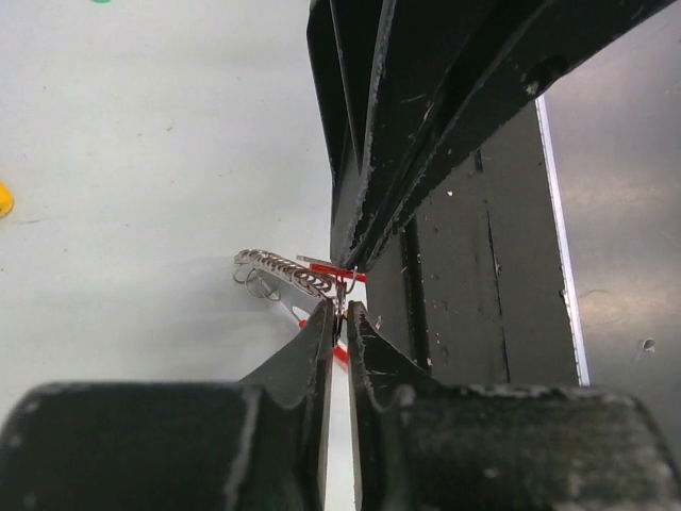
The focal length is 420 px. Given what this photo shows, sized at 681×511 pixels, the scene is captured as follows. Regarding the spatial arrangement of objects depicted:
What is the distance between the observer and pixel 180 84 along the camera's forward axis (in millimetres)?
305

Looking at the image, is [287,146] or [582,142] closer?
[287,146]

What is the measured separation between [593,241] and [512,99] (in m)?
0.310

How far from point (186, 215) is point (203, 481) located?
28.3cm

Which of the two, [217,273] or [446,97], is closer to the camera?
[446,97]

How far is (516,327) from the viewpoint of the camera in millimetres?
316

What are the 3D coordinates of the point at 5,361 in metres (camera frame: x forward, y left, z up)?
(0.256, 0.211, -0.064)

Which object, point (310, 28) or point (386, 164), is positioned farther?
point (310, 28)

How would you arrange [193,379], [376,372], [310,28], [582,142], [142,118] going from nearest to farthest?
[376,372] < [310,28] < [193,379] < [142,118] < [582,142]

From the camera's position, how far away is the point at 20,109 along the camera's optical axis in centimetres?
28.3

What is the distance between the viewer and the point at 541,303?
0.323m

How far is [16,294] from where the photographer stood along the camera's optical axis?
26.3 cm

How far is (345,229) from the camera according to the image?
4.83 inches

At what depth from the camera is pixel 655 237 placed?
354 mm

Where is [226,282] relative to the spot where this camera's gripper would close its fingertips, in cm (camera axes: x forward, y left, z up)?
(13.8, 8.0, 0.1)

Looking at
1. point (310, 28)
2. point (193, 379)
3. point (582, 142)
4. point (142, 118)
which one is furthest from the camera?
point (582, 142)

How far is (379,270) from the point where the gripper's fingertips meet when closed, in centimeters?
16.6

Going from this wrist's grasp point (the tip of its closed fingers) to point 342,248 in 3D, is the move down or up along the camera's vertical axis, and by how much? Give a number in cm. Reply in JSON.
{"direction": "up", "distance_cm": 2.1}

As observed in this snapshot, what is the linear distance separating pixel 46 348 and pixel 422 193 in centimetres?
27.0

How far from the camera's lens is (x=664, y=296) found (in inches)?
13.64

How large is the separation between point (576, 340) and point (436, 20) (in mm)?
320

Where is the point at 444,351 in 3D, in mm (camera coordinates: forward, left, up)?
(304, -73, -68)

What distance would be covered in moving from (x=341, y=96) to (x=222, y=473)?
117 millimetres

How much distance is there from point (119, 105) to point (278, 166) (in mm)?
120

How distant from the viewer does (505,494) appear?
0.097 feet

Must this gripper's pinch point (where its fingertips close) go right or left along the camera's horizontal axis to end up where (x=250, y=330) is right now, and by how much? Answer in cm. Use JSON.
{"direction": "left", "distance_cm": 6.2}

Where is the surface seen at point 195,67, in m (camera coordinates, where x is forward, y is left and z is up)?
(0.310, 0.112, 0.143)
